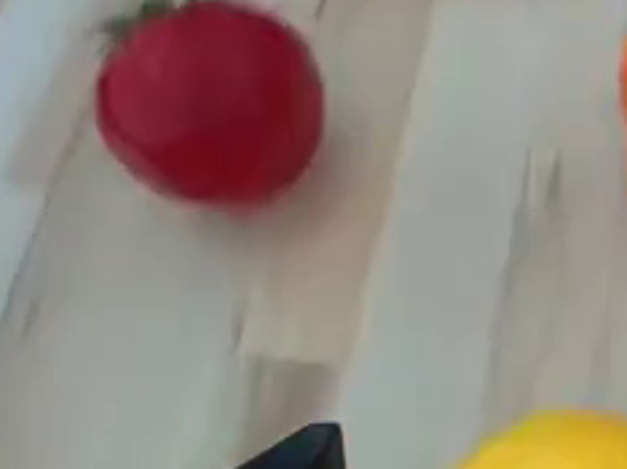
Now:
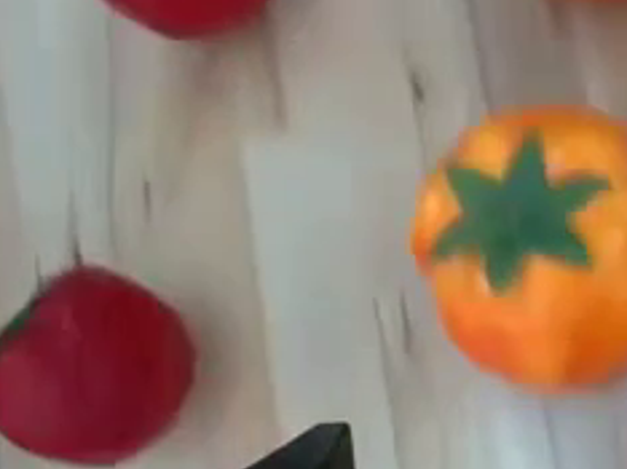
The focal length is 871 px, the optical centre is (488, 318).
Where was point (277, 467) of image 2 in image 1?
on the gripper
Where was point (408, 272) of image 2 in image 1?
[575, 133]
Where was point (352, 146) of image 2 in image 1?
[554, 11]
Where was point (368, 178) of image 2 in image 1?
[561, 41]
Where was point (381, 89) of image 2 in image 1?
out of view
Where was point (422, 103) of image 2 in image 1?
out of view
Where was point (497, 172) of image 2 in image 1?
out of view
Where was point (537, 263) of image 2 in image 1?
out of view
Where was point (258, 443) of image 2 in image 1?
[347, 256]
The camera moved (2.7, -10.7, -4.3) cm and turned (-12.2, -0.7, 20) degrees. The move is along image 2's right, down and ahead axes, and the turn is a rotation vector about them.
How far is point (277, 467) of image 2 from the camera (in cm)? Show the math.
In image 1: it moves with the camera, so can't triangulate
Depth by eye ≈ 9.1 cm
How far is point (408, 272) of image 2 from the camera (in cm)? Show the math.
In image 1: (575, 133)
Lens distortion: small
Corrected for the turn = (575, 133) rotated by (12.2, 0.7, -20) degrees = (485, -92)
Parallax in y = -92 − 272 = -364 px
Pixels from centre = -92 − 318 = -410 px
Depth = (focal length × move down − pixels from centre × move ahead) / parallax = (871 × (-10.7) − (-410) × (-4.3)) / (-364) = (-9319.7 − 1763) / (-364) = -11082.7 / (-364) = 30.4 cm
